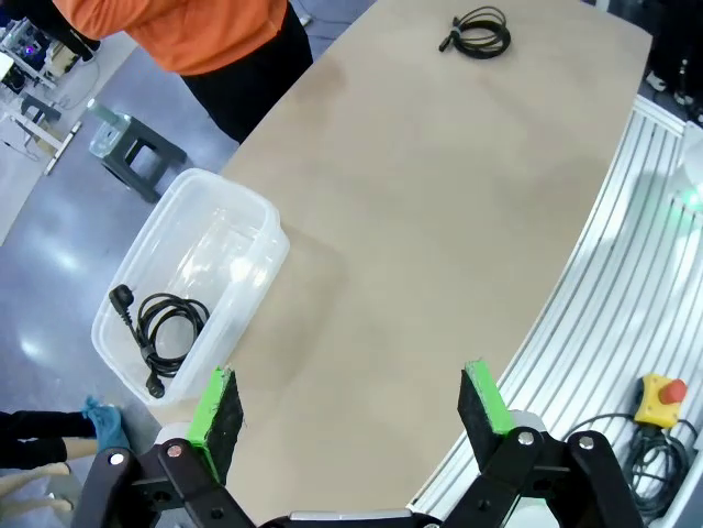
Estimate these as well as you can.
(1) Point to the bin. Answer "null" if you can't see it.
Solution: <170, 323>
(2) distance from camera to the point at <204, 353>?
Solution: 50.6 centimeters
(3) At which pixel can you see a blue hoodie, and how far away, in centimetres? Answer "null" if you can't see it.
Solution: null
